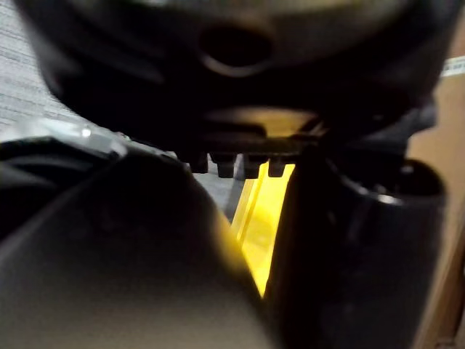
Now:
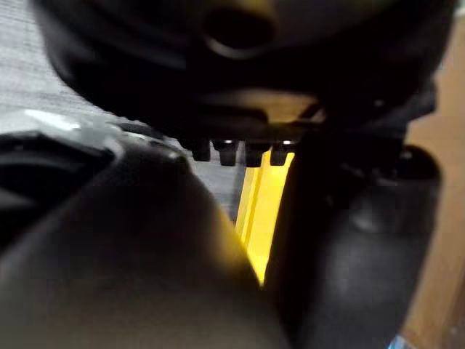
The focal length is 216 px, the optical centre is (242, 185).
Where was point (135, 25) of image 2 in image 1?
on the gripper
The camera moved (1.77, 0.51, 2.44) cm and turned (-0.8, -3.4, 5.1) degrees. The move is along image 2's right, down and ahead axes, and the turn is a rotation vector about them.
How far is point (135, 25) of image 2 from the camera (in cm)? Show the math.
In image 1: it moves with the camera, so can't triangulate
Depth ≈ 4.1 cm
